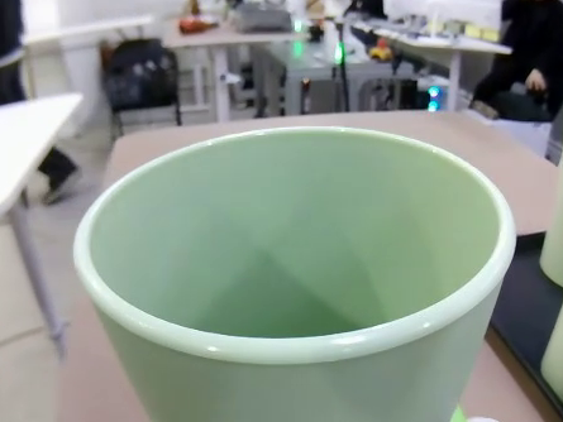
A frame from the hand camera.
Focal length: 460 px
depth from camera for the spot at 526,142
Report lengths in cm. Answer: 205.0
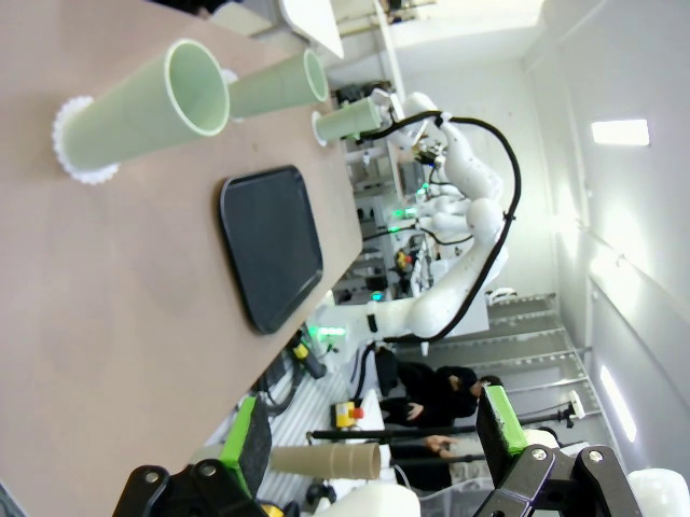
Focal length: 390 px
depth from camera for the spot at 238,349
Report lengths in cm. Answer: 56.5
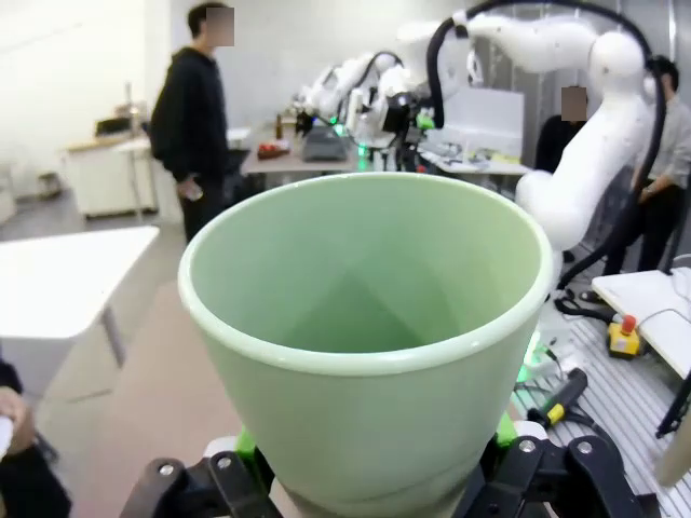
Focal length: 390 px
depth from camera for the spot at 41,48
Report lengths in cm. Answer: 318.0
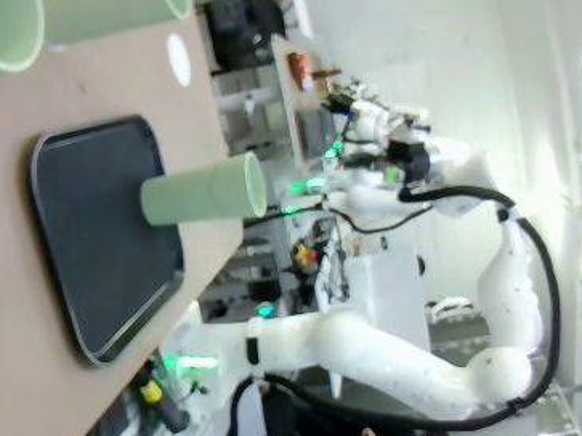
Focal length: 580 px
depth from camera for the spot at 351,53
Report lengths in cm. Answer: 529.2
